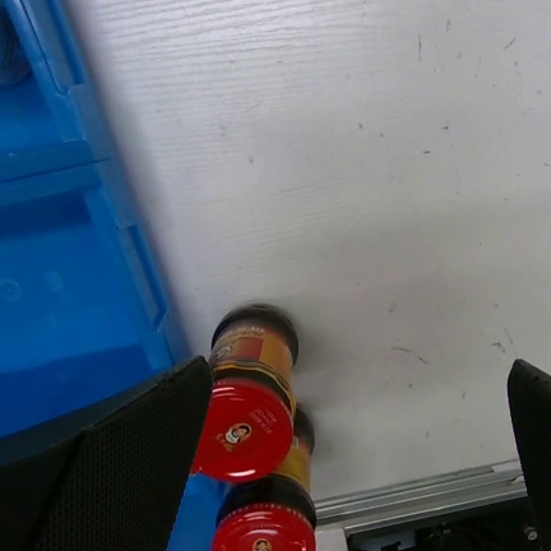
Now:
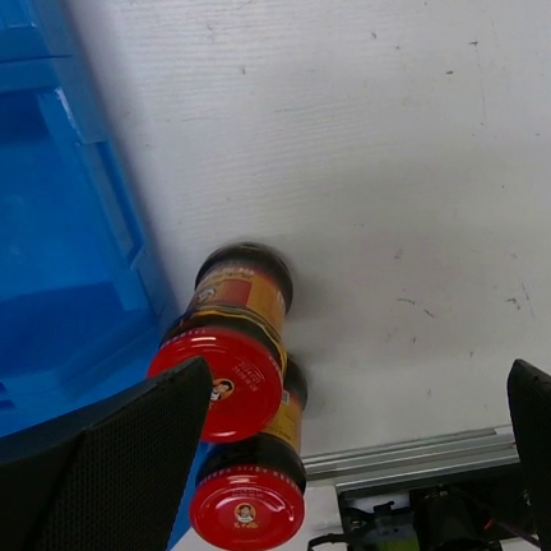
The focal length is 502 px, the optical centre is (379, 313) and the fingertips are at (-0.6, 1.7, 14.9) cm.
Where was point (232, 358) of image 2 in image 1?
[248, 405]
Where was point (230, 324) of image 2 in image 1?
[245, 376]
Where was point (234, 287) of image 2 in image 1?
[247, 344]
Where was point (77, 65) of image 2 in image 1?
[114, 165]
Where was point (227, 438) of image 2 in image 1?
[244, 477]
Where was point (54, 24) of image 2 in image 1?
[97, 134]
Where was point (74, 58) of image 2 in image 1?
[112, 159]
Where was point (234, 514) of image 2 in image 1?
[251, 550]
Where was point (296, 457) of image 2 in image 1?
[306, 495]
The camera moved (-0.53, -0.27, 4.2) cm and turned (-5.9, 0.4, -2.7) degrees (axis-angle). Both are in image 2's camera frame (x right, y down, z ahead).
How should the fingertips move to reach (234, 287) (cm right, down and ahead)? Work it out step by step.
Match in image 1: (247, 344)
Lens distortion: small
Without the rotation = (247, 344) rotated by (5.9, -0.4, 2.7) degrees = (243, 286)
Shift in x = 243 - 234 = 9 px, too small to triangulate
Depth by eye ≈ 28.8 cm
Right of the camera = (x - centre x) × depth / focal length = (234 - 379) × 28.8 / 502 = -8.3 cm
Down from the camera = (y - centre y) × depth / focal length = (287 - 313) × 28.8 / 502 = -1.5 cm
From the fingertips = (right, down, depth) - fingertips = (-8.3, -1.5, 28.8) - (-0.6, 1.7, 14.9) = (-7.7, -3.2, 13.9) cm
Between the fingers? no
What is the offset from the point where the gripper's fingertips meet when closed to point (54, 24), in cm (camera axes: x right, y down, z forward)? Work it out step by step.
Match in image 1: (97, 134)
Lens distortion: small
Without the rotation = (97, 134) rotated by (5.9, -0.4, 2.7) degrees = (90, 58)
Shift in x = 90 - 54 = 36 px
Pixels from centre = 90 - 379 = -289 px
Depth = (focal length × move right - pixels from centre × move ahead) / shift = (502 × (-0.53) - (-289) × 4.2) / 36 = (-266.06 - (-1213.8)) / 36 = 947.74 / 36 = 26.3 cm
Right of the camera ≈ -17.3 cm
Down from the camera ≈ -15.4 cm
From the fingertips = (right, down, depth) - fingertips = (-17.3, -15.4, 26.3) - (-0.6, 1.7, 14.9) = (-16.7, -17.1, 11.4) cm
Between the fingers? no
